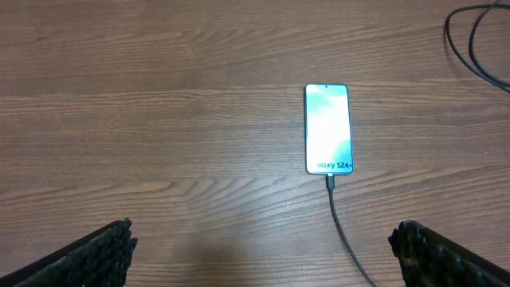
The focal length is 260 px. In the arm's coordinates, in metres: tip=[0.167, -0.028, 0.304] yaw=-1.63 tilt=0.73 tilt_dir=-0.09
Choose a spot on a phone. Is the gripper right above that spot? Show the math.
Phone: at (330, 159)
Where the gripper would land: (247, 222)
Gap right in the image ≈ 0.131 m
Gap up in the image ≈ 0.099 m
Image right, in the arm's axes = (cos(yaw), sin(yaw)) = (cos(-1.63), sin(-1.63)) = (-0.059, -0.998)
Image up, in the arm's axes = (-sin(yaw), cos(yaw)) = (0.998, -0.059)
Move = gap right × image right + gap up × image up = 0.131 × (-0.059, -0.998) + 0.099 × (0.998, -0.059) = (0.091, -0.137) m
New position = tip + move = (0.167, -0.028) + (0.091, -0.137) = (0.258, -0.165) m
Distance to move = √(0.091² + (-0.137)²) = 0.164 m
Lined up (within 0.02 m)? 0.164 ≥ 0.02, so no
